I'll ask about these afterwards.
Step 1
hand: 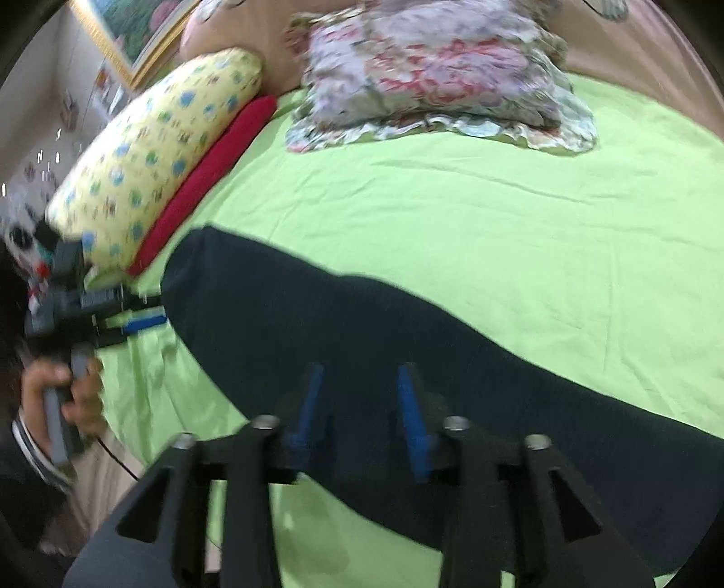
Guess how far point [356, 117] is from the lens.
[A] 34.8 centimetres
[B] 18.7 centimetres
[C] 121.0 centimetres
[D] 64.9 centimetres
A
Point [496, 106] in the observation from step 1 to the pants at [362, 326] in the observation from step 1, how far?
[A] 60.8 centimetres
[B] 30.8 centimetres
B
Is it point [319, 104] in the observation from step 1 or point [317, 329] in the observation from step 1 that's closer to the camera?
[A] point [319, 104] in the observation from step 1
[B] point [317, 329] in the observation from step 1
B
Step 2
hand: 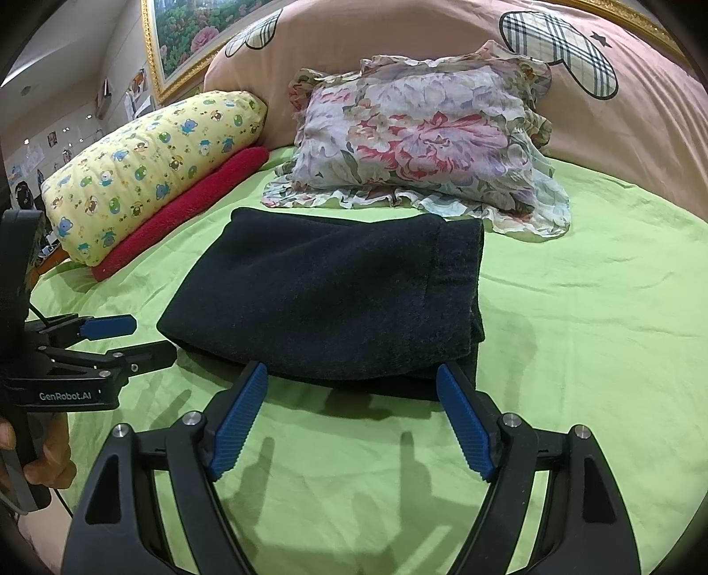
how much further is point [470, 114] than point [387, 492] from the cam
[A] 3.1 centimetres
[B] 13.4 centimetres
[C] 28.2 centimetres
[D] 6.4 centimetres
B
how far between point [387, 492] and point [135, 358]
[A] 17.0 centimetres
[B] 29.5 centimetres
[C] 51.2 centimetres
A
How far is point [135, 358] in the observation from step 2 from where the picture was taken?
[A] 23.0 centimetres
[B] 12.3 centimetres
B
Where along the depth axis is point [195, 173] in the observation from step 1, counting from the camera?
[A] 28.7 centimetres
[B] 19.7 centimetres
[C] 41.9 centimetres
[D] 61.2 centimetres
C
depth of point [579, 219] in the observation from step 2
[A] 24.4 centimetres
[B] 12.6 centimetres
A
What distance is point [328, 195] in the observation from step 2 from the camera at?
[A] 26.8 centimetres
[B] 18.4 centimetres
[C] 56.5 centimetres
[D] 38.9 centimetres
D
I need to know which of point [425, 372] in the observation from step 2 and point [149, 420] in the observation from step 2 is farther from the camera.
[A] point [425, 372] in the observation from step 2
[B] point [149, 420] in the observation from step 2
B
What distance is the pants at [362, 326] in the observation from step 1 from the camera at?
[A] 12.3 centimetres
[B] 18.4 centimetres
B
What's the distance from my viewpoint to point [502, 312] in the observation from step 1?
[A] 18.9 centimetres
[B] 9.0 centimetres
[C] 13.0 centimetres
A
